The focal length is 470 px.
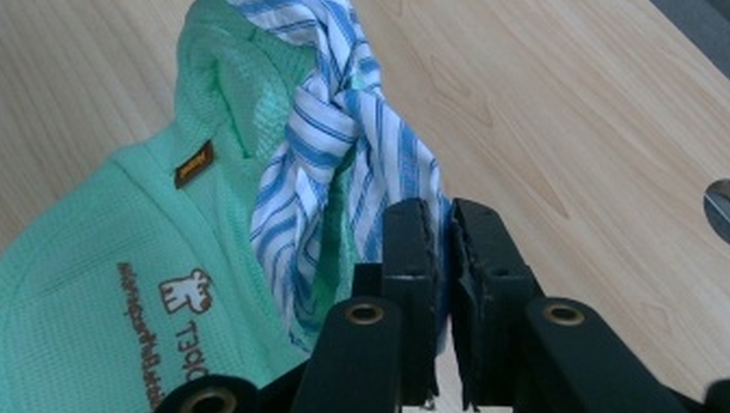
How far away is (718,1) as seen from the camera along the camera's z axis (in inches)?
45.91

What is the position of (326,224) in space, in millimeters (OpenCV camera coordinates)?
(-9, 4, 113)

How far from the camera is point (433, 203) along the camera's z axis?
0.301 feet

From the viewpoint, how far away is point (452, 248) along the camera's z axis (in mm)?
92

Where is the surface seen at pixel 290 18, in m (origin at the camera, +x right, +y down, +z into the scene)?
(-0.017, -0.043, 0.111)

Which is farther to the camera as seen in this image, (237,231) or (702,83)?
(702,83)

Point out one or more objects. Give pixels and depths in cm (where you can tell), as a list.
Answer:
- tie [340,120]
- pouch [101,307]: 22.5 cm
- tabletop [589,111]: 29.9 cm

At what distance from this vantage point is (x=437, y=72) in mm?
298

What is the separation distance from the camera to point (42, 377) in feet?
0.697

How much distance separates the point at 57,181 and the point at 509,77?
265mm

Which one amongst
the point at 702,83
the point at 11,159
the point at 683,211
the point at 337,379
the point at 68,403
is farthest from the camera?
the point at 702,83

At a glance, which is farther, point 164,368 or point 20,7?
point 20,7

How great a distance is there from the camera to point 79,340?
21.9cm

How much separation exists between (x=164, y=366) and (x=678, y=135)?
13.03 inches

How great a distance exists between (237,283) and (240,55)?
12.1cm

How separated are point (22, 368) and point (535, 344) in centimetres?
23.3

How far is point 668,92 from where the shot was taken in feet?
1.025

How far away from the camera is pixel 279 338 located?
0.220m
